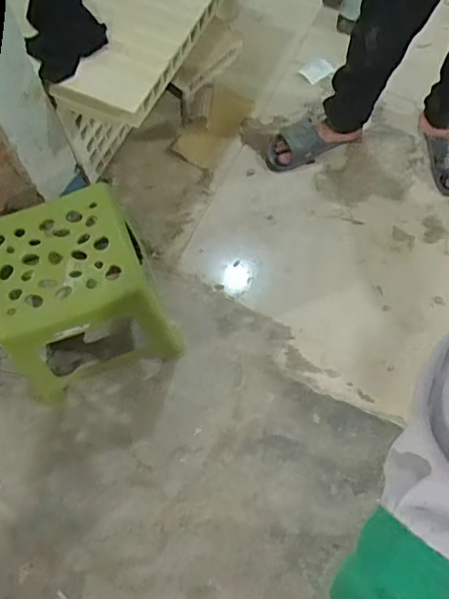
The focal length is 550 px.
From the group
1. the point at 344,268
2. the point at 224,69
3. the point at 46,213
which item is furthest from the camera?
the point at 224,69

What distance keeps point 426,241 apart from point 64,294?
32.30 inches

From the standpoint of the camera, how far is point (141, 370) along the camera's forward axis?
116.5cm

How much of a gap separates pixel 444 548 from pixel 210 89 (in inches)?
52.66

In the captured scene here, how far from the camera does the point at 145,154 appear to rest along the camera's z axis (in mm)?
1375

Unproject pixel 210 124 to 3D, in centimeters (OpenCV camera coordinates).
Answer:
(-3.5, -43.2, 138.4)

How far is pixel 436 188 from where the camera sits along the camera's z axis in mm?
1320

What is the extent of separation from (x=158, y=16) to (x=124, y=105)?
0.219 metres

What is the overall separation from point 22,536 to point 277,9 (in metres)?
1.433

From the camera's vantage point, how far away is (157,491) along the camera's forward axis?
1047 millimetres

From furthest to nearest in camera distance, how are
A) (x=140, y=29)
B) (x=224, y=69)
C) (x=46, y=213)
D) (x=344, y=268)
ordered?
(x=224, y=69) > (x=344, y=268) > (x=140, y=29) > (x=46, y=213)

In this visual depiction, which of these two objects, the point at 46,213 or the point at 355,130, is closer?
the point at 46,213

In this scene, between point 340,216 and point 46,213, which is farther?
point 340,216

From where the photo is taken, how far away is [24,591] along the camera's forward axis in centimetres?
101.1

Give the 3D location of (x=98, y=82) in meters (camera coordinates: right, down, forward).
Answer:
(-0.228, -0.392, 1.016)

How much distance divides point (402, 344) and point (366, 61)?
1.878ft

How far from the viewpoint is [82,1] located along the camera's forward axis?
1.068m

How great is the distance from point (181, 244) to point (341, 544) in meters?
0.717

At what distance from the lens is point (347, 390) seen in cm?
113.8

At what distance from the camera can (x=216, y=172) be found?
4.424 ft

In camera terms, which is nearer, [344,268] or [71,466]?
[71,466]

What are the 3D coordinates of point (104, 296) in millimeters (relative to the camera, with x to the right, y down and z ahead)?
(-201, -4, 929)

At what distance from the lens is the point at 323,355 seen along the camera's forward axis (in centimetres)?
116.8
